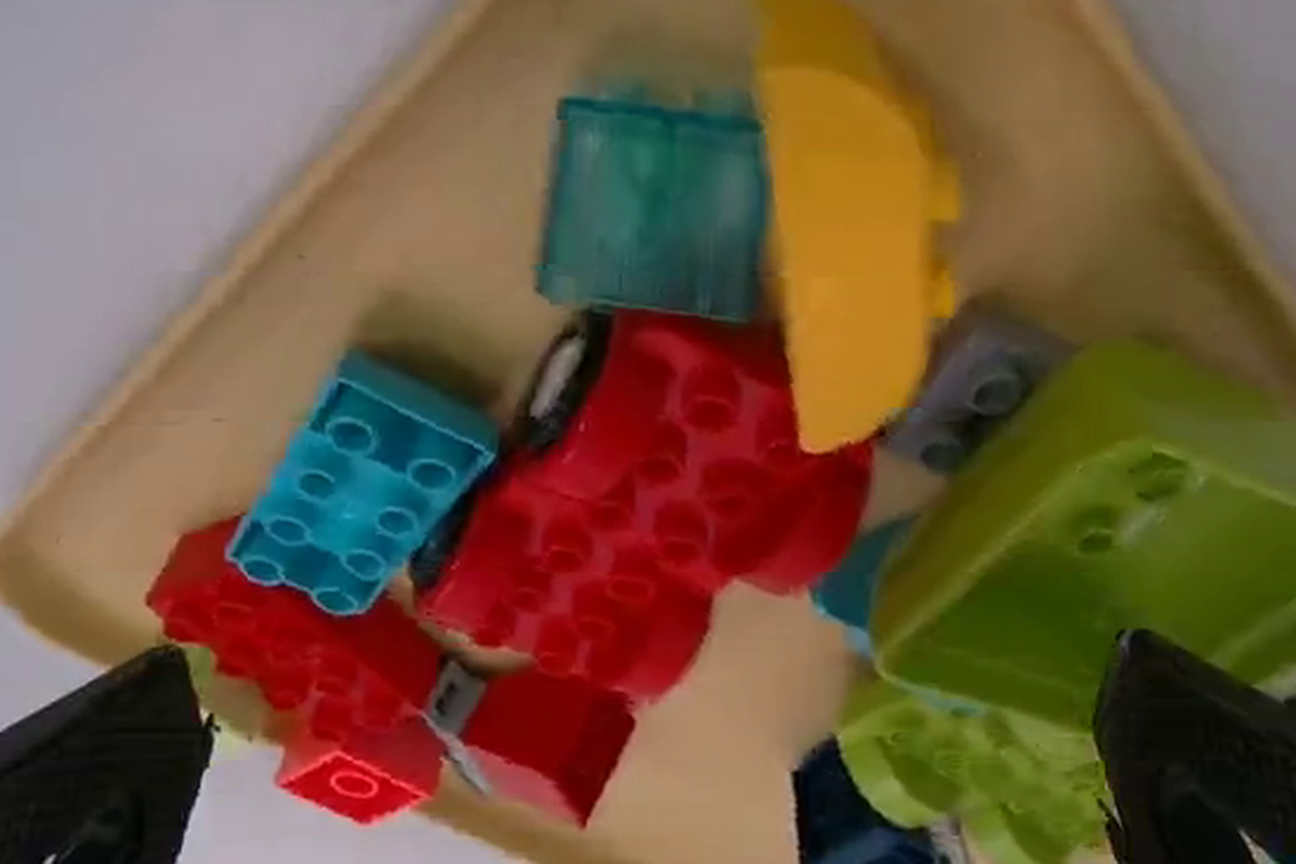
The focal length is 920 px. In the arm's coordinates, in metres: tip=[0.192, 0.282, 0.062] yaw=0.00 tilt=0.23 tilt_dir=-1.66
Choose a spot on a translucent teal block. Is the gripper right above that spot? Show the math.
Translucent teal block: at (653, 208)
Where the gripper would land: (656, 314)
Error right in the picture ~ -0.001 m
Error up in the picture ~ 0.017 m
Picture right, in the arm's axes = (cos(yaw), sin(yaw)) = (cos(0.00), sin(0.00)) = (1.000, 0.000)
Picture up, in the arm's axes = (-sin(yaw), cos(yaw)) = (0.000, 1.000)
Move = error right * picture right + error up * picture up = -0.001 * (1.000, 0.000) + 0.017 * (0.000, 1.000) = (-0.001, 0.017) m
New position = tip + move = (0.192, 0.282) + (-0.001, 0.017) = (0.191, 0.299) m
Length of the move = sqrt((-0.001)**2 + 0.017**2) = 0.017 m
Lined up (within 0.02 m)? 0.017 < 0.02, so yes
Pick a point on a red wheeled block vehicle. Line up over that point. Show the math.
Red wheeled block vehicle: at (649, 486)
Where the gripper would land: (656, 314)
Error right in the picture ~ -0.001 m
Error up in the picture ~ -0.037 m
Picture right, in the arm's axes = (cos(yaw), sin(yaw)) = (cos(0.00), sin(0.00)) = (1.000, 0.000)
Picture up, in the arm's axes = (-sin(yaw), cos(yaw)) = (0.000, 1.000)
Move = error right * picture right + error up * picture up = -0.001 * (1.000, 0.000) + (-0.037) * (0.000, 1.000) = (-0.001, -0.037) m
New position = tip + move = (0.192, 0.282) + (-0.001, -0.037) = (0.191, 0.245) m
Length of the move = sqrt((-0.001)**2 + (-0.037)**2) = 0.037 m
Lined up before the move (within 0.02 m)? 0.037 >= 0.02, so no
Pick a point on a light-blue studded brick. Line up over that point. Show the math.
Light-blue studded brick: at (361, 481)
Where the gripper would land: (656, 314)
Error right in the picture ~ -0.057 m
Error up in the picture ~ -0.045 m
Picture right, in the arm's axes = (cos(yaw), sin(yaw)) = (cos(0.00), sin(0.00)) = (1.000, 0.000)
Picture up, in the arm's axes = (-sin(yaw), cos(yaw)) = (0.000, 1.000)
Move = error right * picture right + error up * picture up = -0.057 * (1.000, 0.000) + (-0.045) * (0.000, 1.000) = (-0.057, -0.045) m
New position = tip + move = (0.192, 0.282) + (-0.057, -0.045) = (0.135, 0.237) m
Length of the move = sqrt((-0.057)**2 + (-0.045)**2) = 0.073 m
Lined up before the move (within 0.02 m)? 0.073 >= 0.02, so no
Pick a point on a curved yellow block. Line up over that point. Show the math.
Curved yellow block: at (842, 231)
Where the gripper would land: (656, 314)
Error right in the picture ~ 0.025 m
Error up in the picture ~ 0.021 m
Picture right, in the arm's axes = (cos(yaw), sin(yaw)) = (cos(0.00), sin(0.00)) = (1.000, 0.000)
Picture up, in the arm's axes = (-sin(yaw), cos(yaw)) = (0.000, 1.000)
Move = error right * picture right + error up * picture up = 0.025 * (1.000, 0.000) + 0.021 * (0.000, 1.000) = (0.025, 0.021) m
New position = tip + move = (0.192, 0.282) + (0.025, 0.021) = (0.217, 0.303) m
Length of the move = sqrt(0.025**2 + 0.021**2) = 0.033 m
Lined up before the move (within 0.02 m)? 0.033 >= 0.02, so no
